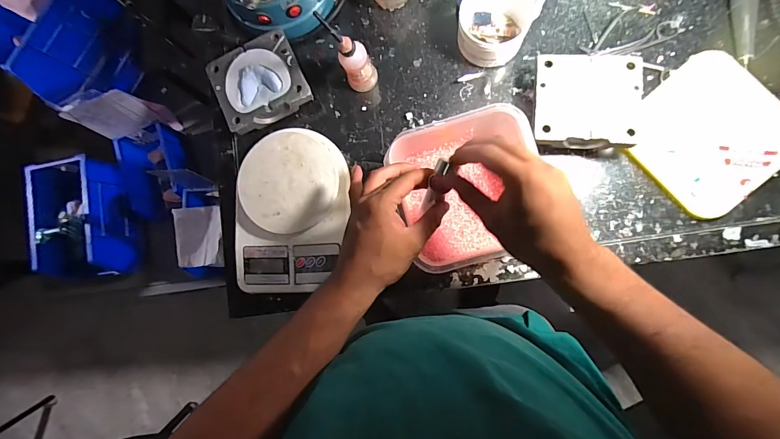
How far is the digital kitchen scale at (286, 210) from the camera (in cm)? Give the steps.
Edges: (292, 127), (292, 293)
Actual size ≈ 23.7 cm
Size in pixels = 293 - 127 = 166 px
Focal length ≈ 370 px
Distance = focal length * actual size / size in pixels = 370 * 23.7 / 166 = 52.8 cm
